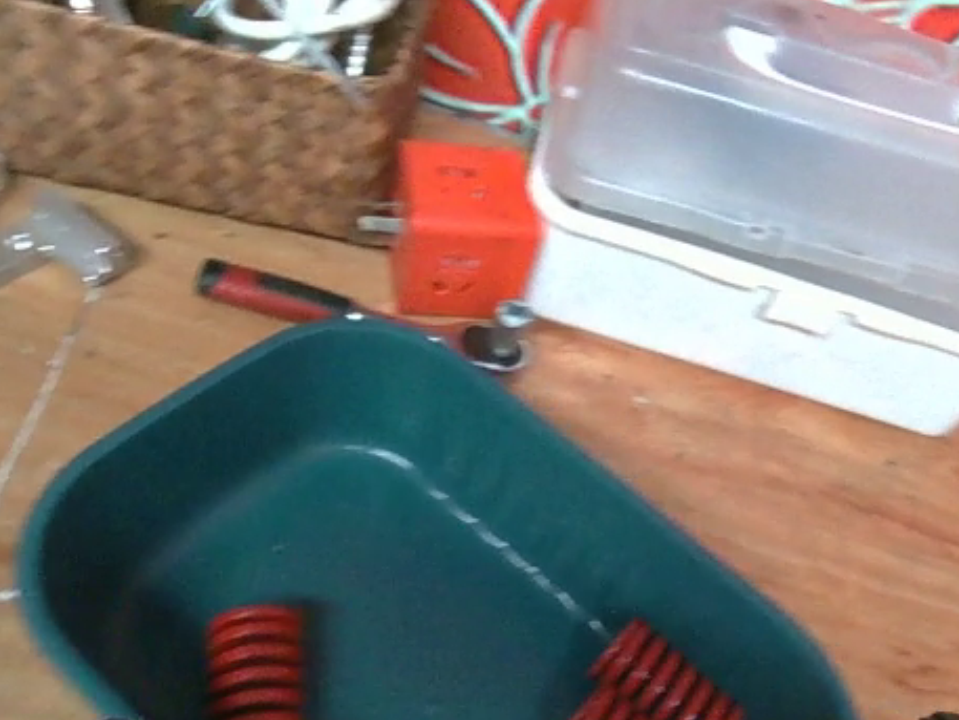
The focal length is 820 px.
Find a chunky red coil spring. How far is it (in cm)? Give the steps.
Position in the image: (254, 655)
Opposite edges: (209, 698), (304, 697)
Size in the image = √((304 - 209)² + (698 - 697)²) = 95 px
Real size ≈ 2.8 cm
Depth = focal length × real size / size in the image = 820 × 2.8 / 95 = 24.2 cm
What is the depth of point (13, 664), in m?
0.26
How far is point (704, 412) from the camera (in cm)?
40.9
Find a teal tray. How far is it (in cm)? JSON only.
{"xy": [345, 469], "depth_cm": 33.1}
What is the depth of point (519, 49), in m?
0.49
